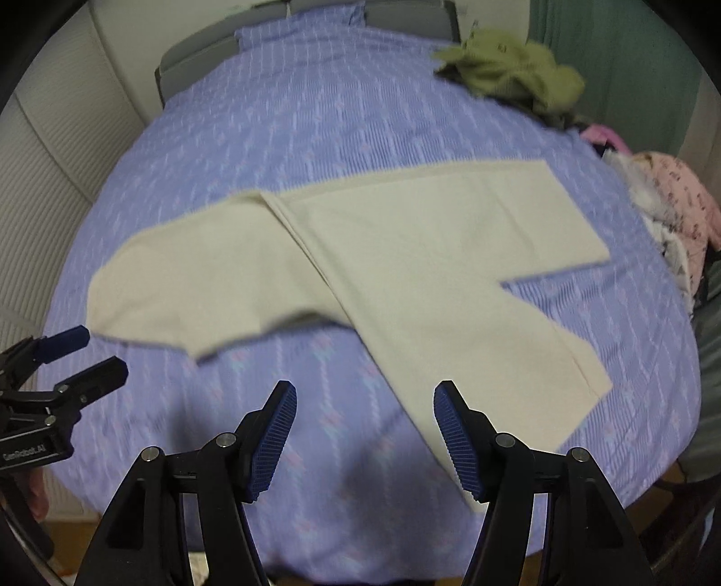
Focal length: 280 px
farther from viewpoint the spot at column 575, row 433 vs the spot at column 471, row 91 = spot at column 471, row 91
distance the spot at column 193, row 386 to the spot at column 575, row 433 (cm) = 48.4
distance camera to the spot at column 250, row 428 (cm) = 8.0
